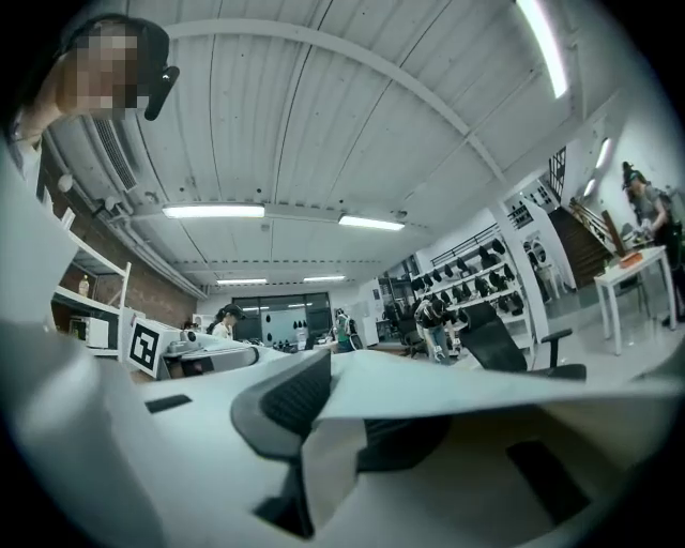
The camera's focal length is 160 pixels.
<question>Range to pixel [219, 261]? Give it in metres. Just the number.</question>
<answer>3.225</answer>
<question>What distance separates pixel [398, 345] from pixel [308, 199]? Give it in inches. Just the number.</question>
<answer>174.9</answer>
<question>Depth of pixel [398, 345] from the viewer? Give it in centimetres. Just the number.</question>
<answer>437.6</answer>
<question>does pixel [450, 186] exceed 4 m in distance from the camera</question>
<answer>no</answer>
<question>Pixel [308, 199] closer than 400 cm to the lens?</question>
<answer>yes</answer>
